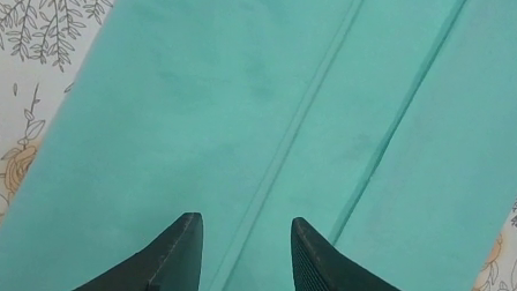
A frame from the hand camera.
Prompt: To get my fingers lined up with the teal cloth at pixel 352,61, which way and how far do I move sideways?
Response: right by 5.8 centimeters

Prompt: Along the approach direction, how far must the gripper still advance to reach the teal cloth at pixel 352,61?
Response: about 12.2 centimeters

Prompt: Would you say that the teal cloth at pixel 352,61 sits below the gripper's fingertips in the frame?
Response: no

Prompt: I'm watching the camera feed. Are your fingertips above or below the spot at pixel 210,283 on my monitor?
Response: above

